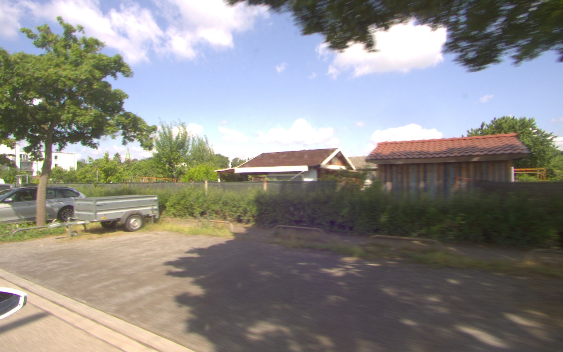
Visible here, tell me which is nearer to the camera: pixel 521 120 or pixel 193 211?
pixel 193 211

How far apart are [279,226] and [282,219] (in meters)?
1.73

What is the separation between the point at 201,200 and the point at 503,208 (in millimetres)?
9987

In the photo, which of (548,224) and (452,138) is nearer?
(548,224)

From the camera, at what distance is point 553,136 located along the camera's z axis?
3483 cm

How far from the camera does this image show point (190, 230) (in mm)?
8947

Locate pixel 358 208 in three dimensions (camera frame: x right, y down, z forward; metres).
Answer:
(2.26, 0.77, 8.51)

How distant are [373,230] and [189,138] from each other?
14.1 m

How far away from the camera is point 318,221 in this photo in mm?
9138

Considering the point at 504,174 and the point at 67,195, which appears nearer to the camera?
the point at 504,174

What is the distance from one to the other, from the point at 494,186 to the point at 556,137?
38.7 m

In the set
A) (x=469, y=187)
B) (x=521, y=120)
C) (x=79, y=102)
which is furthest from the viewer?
(x=521, y=120)

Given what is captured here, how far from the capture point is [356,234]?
27.4ft

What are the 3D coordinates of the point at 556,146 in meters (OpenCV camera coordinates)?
(35.91, -4.36, 37.58)

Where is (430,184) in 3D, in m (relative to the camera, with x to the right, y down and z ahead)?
(5.18, 0.10, 9.99)

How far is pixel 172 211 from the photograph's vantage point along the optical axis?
43.0 ft

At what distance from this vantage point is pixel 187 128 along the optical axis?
1951 centimetres

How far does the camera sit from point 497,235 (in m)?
6.88

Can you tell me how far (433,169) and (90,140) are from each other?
12351mm

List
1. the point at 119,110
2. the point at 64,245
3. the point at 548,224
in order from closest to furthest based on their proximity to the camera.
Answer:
1. the point at 548,224
2. the point at 64,245
3. the point at 119,110

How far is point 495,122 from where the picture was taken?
38.6 m

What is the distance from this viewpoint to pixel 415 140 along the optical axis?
39.3 ft

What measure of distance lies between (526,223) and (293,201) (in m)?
6.06
